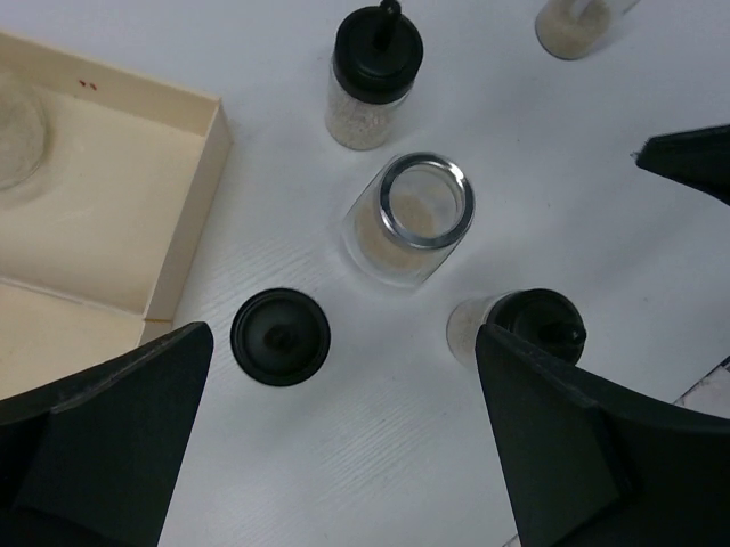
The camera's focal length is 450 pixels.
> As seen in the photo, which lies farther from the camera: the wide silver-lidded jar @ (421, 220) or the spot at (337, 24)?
The spot at (337, 24) is farther.
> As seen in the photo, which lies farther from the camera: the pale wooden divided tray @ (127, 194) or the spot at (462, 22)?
The spot at (462, 22) is farther.
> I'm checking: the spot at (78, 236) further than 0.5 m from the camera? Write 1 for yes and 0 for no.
0
